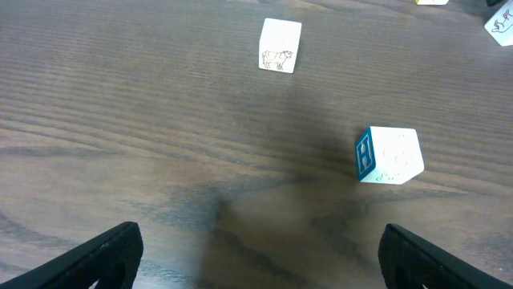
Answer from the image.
Counting sideways only, which of the cow drawing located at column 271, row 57 or the cube located at column 387, row 148 sits farther from the right side of the frame? Answer: the cow drawing
Measuring horizontal pixel position from the image's left edge, is the cube located at column 387, row 148 nearer to that edge than the cow drawing? Answer: no
